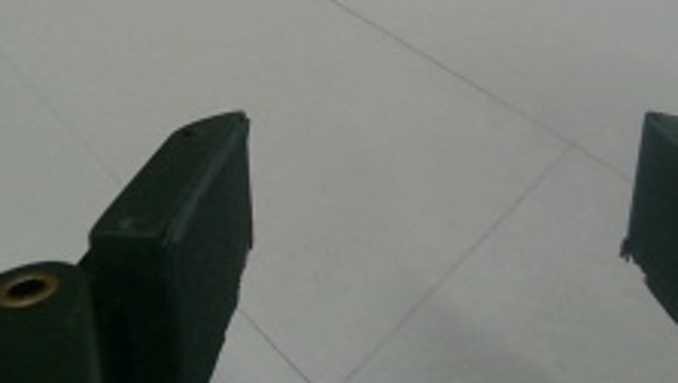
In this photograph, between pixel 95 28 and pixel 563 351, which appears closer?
pixel 563 351

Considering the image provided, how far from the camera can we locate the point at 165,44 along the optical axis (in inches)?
8.93

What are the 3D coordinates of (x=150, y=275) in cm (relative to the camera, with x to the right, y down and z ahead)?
(-1.9, 0.8, 7.1)

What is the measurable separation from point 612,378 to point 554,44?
4.01 inches

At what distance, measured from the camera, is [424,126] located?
19.0 cm

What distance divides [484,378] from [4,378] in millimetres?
113

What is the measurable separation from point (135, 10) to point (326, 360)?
5.92 inches

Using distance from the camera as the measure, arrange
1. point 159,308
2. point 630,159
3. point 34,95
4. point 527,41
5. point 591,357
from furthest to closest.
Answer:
1. point 34,95
2. point 527,41
3. point 630,159
4. point 591,357
5. point 159,308

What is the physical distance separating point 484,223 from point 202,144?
0.098 meters

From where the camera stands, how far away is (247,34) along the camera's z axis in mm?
223

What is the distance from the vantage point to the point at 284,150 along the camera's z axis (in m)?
0.194

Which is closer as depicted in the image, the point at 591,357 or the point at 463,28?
the point at 591,357

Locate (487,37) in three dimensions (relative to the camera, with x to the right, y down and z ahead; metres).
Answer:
(0.048, -0.049, 0.204)

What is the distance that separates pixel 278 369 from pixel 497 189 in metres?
0.071

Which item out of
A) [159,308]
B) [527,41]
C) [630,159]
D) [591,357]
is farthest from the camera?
[527,41]

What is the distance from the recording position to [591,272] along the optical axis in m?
0.158

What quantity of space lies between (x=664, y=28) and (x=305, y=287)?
134 millimetres

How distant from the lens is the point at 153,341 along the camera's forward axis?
73 millimetres

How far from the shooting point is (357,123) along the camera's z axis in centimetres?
19.5

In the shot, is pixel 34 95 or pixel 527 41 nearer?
pixel 527 41

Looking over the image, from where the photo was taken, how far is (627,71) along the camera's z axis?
0.188m

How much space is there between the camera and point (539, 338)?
152mm

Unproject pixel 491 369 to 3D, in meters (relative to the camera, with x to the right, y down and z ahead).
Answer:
(0.034, 0.039, 0.150)
